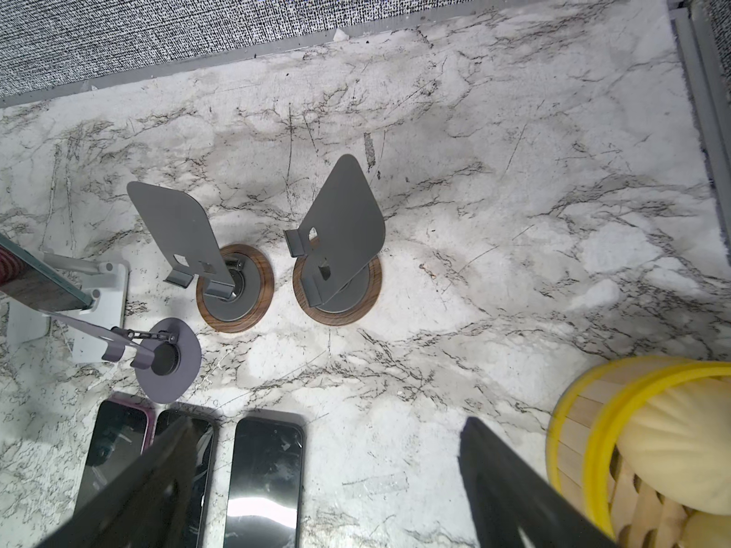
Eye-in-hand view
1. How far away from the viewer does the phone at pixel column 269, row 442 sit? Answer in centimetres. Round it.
30
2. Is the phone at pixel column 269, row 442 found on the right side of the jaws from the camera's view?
no
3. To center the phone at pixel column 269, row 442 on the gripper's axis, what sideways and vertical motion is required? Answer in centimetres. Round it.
6 to the left / 19 down
